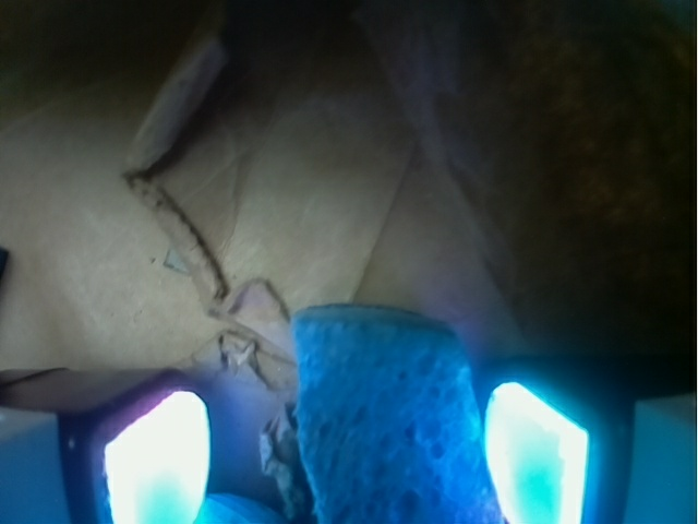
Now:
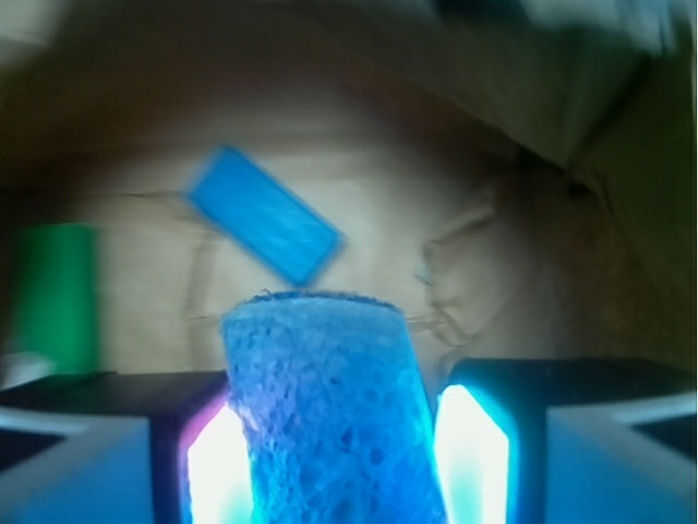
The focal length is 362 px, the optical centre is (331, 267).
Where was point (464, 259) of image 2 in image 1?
[252, 192]
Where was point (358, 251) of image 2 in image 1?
[36, 258]
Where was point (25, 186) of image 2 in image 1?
out of view
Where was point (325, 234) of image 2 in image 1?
out of view
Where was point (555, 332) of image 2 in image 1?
[501, 276]
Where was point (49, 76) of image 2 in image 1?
out of view
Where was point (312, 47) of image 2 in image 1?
out of view
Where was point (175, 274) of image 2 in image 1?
out of view
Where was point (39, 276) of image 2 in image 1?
out of view
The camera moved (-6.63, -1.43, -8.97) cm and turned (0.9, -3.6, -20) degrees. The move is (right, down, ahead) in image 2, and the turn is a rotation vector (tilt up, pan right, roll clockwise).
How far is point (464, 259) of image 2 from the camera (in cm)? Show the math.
Match in image 1: (252, 192)
Lens distortion: small
Corrected for the turn = (252, 192) rotated by (-0.9, 3.6, 20) degrees = (304, 180)
Disparity in x = 304 - 464 = -160 px
Pixels from centre = 304 - 331 = -27 px
Depth = (focal length × move right - pixels from centre × move ahead) / disparity = (362 × (-6.63) - (-27) × (-8.97)) / (-160) = (-2400.06 - 242.19) / (-160) = -2642.25 / (-160) = 16.5 cm
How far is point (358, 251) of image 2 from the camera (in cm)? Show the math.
Match in image 1: (36, 258)
Lens distortion: too large to triangulate
Depth ≈ 16.6 cm
